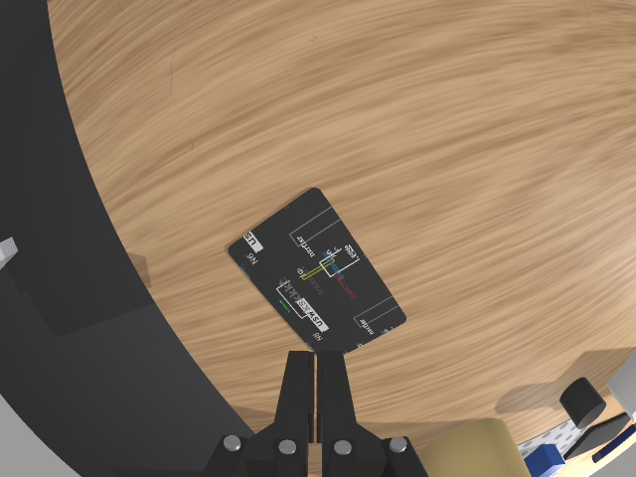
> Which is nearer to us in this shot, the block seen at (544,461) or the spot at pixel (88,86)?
the spot at pixel (88,86)
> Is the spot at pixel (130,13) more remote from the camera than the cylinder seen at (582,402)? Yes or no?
no
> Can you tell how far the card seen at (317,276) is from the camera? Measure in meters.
0.144 m
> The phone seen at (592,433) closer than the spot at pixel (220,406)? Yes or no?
yes
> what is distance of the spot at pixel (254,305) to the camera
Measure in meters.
0.152 m
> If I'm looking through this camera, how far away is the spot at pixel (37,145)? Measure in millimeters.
865 mm
